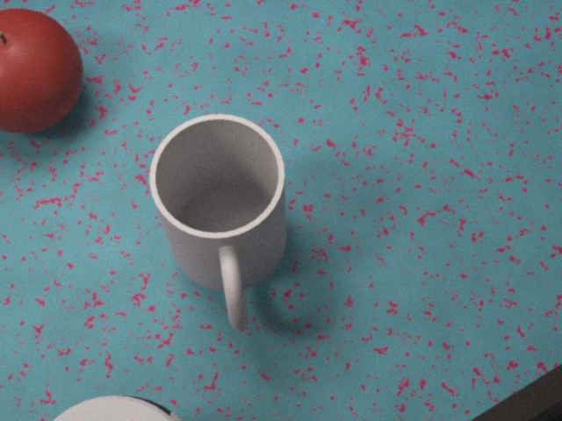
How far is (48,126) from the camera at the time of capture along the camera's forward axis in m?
0.647

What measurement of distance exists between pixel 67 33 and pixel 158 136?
8.5 cm

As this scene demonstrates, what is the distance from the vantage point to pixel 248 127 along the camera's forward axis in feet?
1.854

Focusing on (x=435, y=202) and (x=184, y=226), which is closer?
(x=184, y=226)

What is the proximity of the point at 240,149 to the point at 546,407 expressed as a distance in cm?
24.3

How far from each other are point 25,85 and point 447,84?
265mm

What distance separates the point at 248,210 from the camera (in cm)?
64.4

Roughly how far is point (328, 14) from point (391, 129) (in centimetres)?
9.3

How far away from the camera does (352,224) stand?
64.4cm

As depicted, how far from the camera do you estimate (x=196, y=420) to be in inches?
23.69

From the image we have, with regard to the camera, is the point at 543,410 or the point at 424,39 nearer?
the point at 543,410

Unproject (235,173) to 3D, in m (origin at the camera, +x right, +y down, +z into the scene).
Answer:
(-0.027, -0.023, 0.634)

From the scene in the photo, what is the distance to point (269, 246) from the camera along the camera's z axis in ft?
1.933

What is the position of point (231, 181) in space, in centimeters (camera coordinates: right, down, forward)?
(-3.1, -1.8, 64.7)

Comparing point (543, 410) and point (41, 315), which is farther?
point (41, 315)

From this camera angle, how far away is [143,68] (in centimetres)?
68.5

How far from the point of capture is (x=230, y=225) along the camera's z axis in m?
0.640
